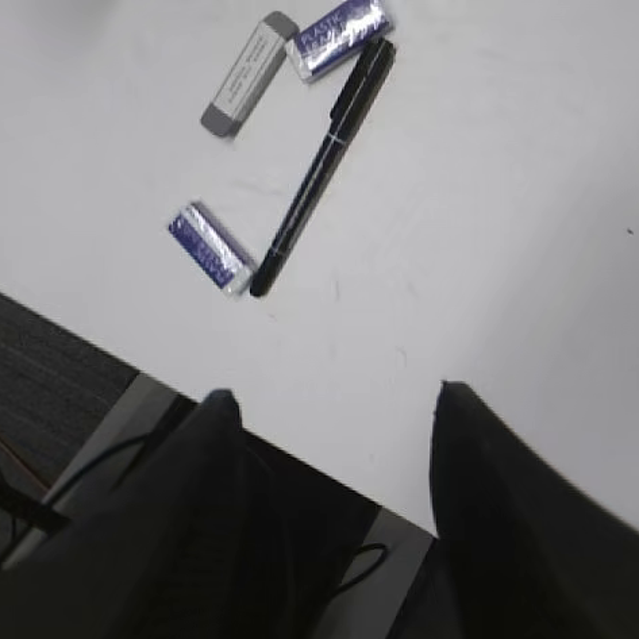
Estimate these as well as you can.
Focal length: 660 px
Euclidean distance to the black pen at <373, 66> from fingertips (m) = 0.22
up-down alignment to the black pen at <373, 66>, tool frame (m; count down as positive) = -0.04
